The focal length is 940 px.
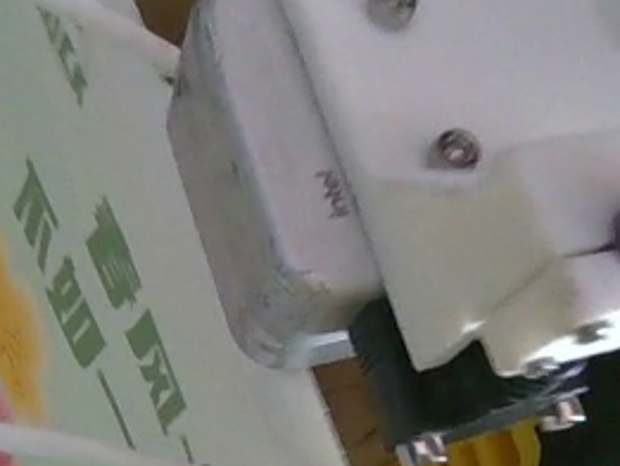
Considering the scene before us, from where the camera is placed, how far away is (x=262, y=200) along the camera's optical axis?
0.099 meters

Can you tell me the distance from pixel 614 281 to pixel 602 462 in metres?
0.075

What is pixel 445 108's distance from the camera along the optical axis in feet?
0.344

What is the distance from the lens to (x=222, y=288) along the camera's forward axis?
11.2 centimetres

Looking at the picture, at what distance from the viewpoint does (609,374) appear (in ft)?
0.454

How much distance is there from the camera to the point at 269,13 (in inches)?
4.24

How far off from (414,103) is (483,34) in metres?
0.015

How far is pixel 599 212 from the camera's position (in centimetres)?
8.3

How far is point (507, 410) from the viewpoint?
0.329ft

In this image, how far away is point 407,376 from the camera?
0.099 metres

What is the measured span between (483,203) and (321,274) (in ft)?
0.059

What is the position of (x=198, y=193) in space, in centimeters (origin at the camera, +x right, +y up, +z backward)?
(-1.3, 0.4, -11.6)

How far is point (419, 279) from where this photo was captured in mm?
93

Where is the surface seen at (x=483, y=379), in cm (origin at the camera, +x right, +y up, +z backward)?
(1.8, -1.5, -9.7)

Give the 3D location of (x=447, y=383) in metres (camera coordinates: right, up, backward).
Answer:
(0.015, -0.016, -0.098)
